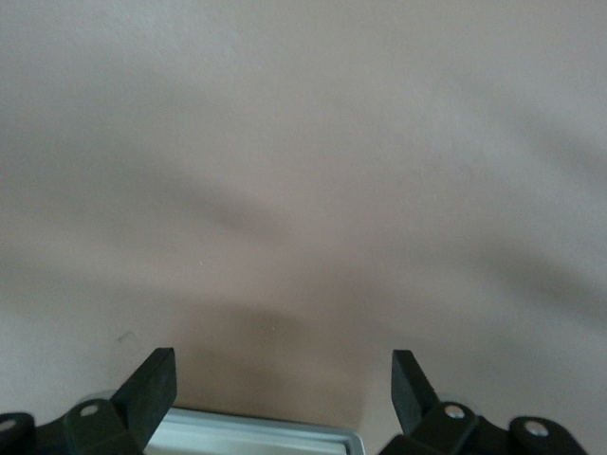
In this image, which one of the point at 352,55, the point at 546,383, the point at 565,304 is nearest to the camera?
the point at 352,55

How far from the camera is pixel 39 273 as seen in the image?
1.205ft

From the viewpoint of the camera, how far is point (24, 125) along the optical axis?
32.9 centimetres

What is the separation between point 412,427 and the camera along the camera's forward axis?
0.120 m

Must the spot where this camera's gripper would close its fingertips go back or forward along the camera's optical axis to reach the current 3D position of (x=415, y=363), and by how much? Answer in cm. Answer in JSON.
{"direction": "back", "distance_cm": 2.7}

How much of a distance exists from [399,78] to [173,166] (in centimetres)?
21.5

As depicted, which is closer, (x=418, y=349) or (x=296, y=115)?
(x=296, y=115)

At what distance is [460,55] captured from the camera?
0.305m

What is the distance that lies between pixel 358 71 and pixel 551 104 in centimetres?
16.9

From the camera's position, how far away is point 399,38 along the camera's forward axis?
0.993 feet

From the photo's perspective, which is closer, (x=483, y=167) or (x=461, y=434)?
(x=461, y=434)

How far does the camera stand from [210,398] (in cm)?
40.4

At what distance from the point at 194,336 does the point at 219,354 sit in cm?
3.2

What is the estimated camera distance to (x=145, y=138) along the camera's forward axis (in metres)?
0.330

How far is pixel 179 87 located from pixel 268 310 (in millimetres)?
224

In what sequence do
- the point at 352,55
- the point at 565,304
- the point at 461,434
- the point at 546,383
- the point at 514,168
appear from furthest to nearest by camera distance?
the point at 546,383 → the point at 565,304 → the point at 514,168 → the point at 352,55 → the point at 461,434

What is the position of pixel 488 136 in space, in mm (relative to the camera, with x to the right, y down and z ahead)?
(161, -83, 322)

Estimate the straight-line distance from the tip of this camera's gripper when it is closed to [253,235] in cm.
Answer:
20.0

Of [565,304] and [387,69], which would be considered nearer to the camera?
[387,69]

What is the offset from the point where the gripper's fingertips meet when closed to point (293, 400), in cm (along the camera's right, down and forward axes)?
(-0.4, 12.3, 23.7)

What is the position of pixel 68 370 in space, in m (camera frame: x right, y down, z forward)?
(-0.259, 0.151, 0.397)

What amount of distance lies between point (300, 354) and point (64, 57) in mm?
351

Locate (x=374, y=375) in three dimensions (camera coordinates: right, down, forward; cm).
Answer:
(7.2, 15.4, 39.0)

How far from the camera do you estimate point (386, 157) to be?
1.079 ft

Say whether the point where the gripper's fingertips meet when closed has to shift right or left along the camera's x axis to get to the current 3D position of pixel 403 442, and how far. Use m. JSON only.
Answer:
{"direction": "right", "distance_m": 0.033}

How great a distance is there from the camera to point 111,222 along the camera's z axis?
0.351 meters

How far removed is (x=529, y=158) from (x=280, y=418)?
0.367m
